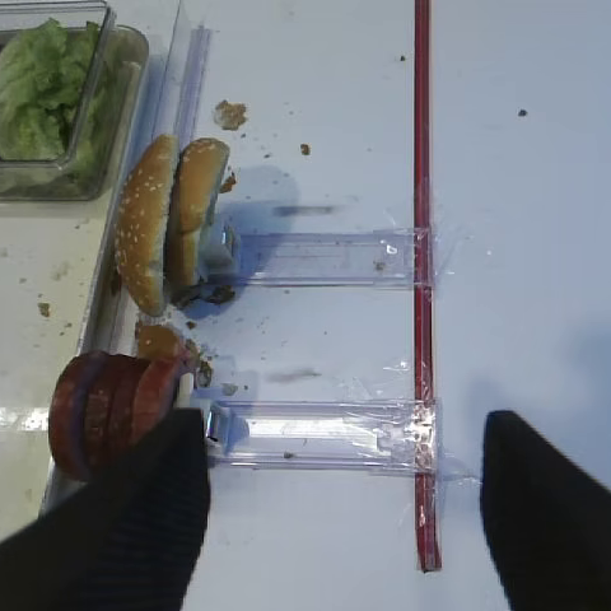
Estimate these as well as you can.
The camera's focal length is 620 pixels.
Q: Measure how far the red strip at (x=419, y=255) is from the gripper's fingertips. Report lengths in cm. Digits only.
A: 27
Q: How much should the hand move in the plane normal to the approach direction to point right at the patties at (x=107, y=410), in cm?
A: 11 to the left, then 9 down
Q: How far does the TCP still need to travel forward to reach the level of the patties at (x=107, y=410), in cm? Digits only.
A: 16
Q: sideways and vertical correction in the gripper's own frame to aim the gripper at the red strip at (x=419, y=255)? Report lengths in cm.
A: 5 to the right, then 5 down
